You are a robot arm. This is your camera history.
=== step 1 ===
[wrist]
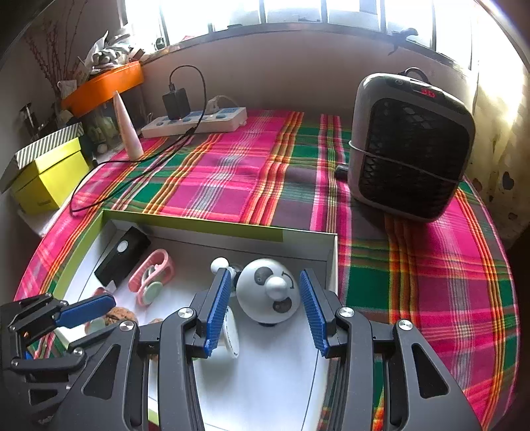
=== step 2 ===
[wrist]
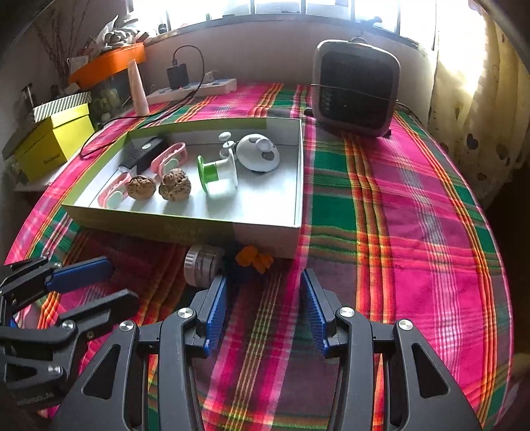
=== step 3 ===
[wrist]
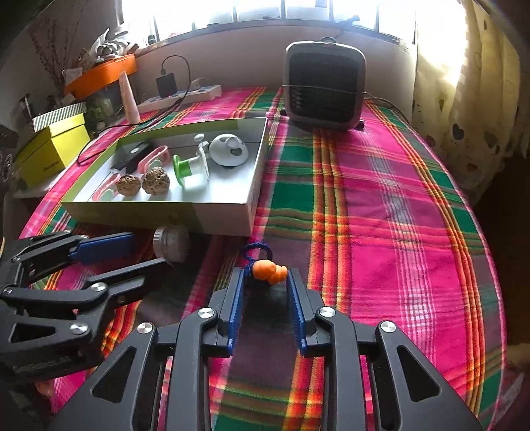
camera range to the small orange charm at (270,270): 11.1 cm
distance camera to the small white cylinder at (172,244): 12.5 cm
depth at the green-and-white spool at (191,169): 18.3 cm
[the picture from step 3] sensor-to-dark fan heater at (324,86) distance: 21.9 cm
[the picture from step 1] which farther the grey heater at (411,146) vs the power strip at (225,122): The power strip
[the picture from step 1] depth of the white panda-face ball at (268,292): 12.1 cm
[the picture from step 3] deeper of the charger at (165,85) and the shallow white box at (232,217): The charger
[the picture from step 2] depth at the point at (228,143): 19.4 cm
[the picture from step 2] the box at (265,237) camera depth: 11.6 cm
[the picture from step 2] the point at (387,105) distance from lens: 19.2 cm
